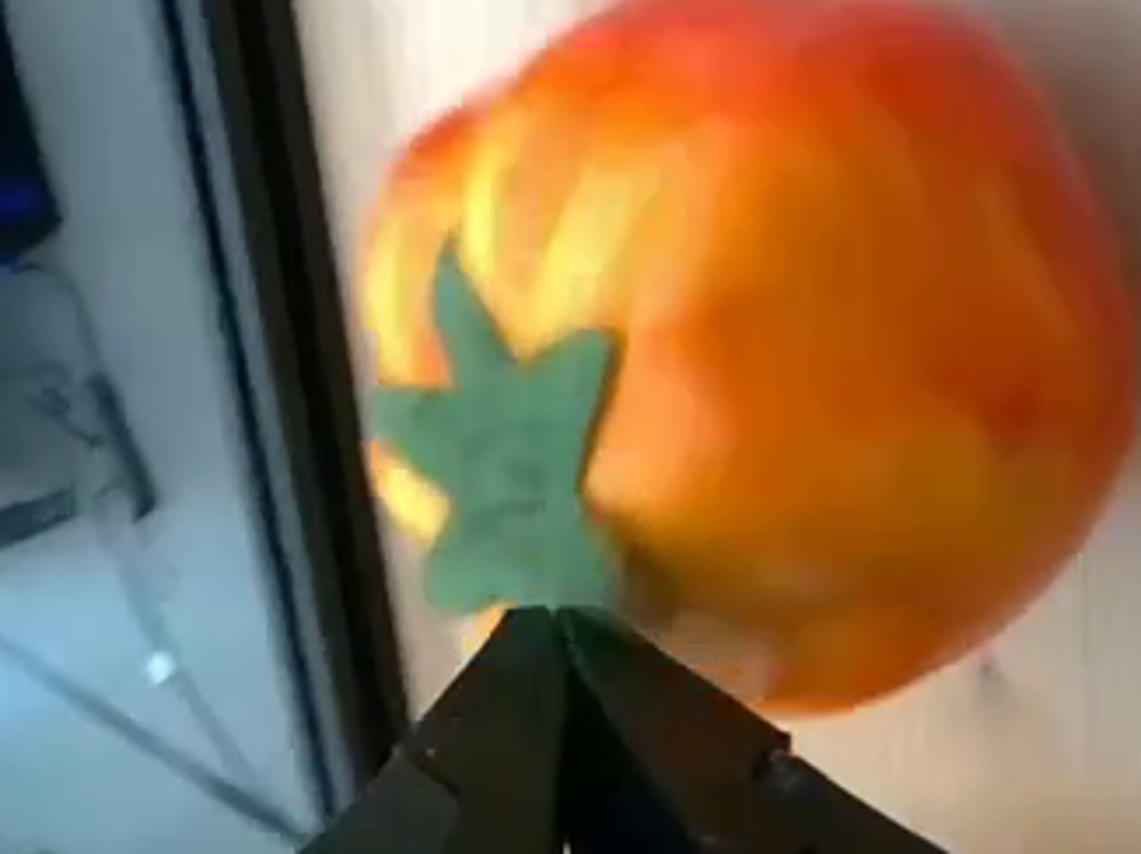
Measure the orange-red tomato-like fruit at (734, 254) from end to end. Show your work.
True size ≈ 7.0 cm
Endpoints: (530, 61), (1059, 561)
Size in pixels = sqrt((1059 - 530)^2 + (561 - 61)^2) = 728 px
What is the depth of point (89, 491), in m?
2.45
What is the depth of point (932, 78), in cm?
10.4
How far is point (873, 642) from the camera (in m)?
0.11
